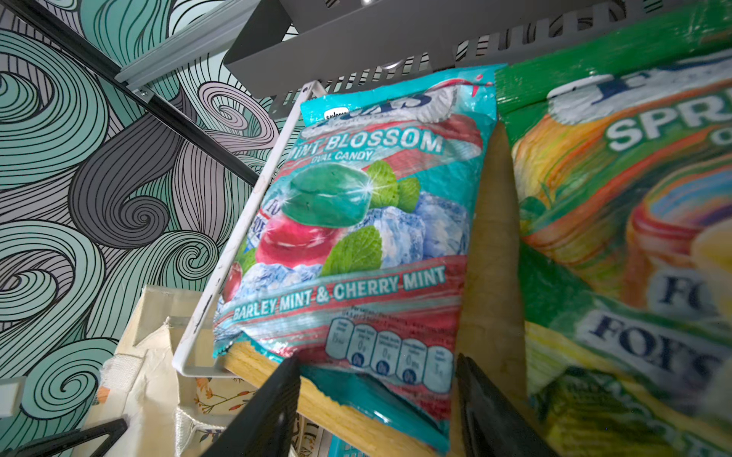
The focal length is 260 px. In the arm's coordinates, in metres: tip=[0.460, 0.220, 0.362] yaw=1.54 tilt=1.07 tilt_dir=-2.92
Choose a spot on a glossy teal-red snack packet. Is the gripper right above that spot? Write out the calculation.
Glossy teal-red snack packet: at (357, 221)
Spot straight below the gripper: (373, 371)
Gap right in the picture ≈ -0.001 m
Gap up in the picture ≈ 0.053 m
Picture right, in the arm's axes = (cos(yaw), sin(yaw)) = (cos(1.54), sin(1.54)) = (0.031, 1.000)
Picture up, in the arm's axes = (-sin(yaw), cos(yaw)) = (-1.000, 0.031)
Move = gap right × picture right + gap up × picture up = -0.001 × (0.031, 1.000) + 0.053 × (-1.000, 0.031) = (-0.053, 0.001) m
Goal = tip + move = (0.460, 0.220) + (-0.053, 0.001) = (0.407, 0.221) m
Length of the move = √((-0.053)² + 0.001²) = 0.053 m
Lined up (within 0.02 m)? 0.053 ≥ 0.02, so no
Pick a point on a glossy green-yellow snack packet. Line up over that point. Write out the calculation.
Glossy green-yellow snack packet: at (634, 198)
Spot straight below the gripper: (373, 371)
Gap right in the picture ≈ 0.086 m
Gap up in the picture ≈ 0.035 m
Picture right, in the arm's axes = (cos(yaw), sin(yaw)) = (cos(1.54), sin(1.54)) = (0.031, 1.000)
Picture up, in the arm's axes = (-sin(yaw), cos(yaw)) = (-1.000, 0.031)
Move = gap right × picture right + gap up × picture up = 0.086 × (0.031, 1.000) + 0.035 × (-1.000, 0.031) = (-0.032, 0.087) m
Goal = tip + move = (0.460, 0.220) + (-0.032, 0.087) = (0.428, 0.307) m
Length of the move = √((-0.032)² + 0.087²) = 0.093 m
Lined up before moving (within 0.02 m)? 0.093 ≥ 0.02, so no
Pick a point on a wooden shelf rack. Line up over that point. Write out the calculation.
Wooden shelf rack: at (491, 237)
Spot straight below the gripper: (373, 371)
Gap right in the picture ≈ 0.050 m
Gap up in the picture ≈ 0.050 m
Picture right, in the arm's axes = (cos(yaw), sin(yaw)) = (cos(1.54), sin(1.54)) = (0.031, 1.000)
Picture up, in the arm's axes = (-sin(yaw), cos(yaw)) = (-1.000, 0.031)
Move = gap right × picture right + gap up × picture up = 0.050 × (0.031, 1.000) + 0.050 × (-1.000, 0.031) = (-0.048, 0.052) m
Goal = tip + move = (0.460, 0.220) + (-0.048, 0.052) = (0.412, 0.272) m
Length of the move = √((-0.048)² + 0.052²) = 0.071 m
Lined up before moving (within 0.02 m)? 0.071 ≥ 0.02, so no
